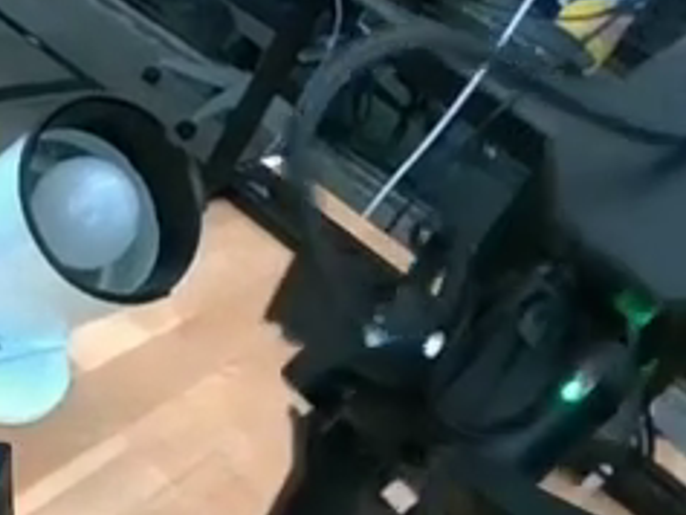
Prompt: i need the depth for the spot at (571, 415)
Tell me briefly.
Response: Depth: 294 millimeters.

Prompt: Could you work out the distance between the spot at (259, 507) and the spot at (571, 415)? Answer in a sentence.
Response: I'd say 340 millimeters.

Prompt: How far back from the lens is the spot at (276, 420)? Tell me briefly.
Response: 681 millimeters, roughly.

Prompt: Distance from camera: which is greater, the spot at (137, 140) or the spot at (591, 65)? Answer in a sentence.
Response: I'd go with the spot at (591, 65).

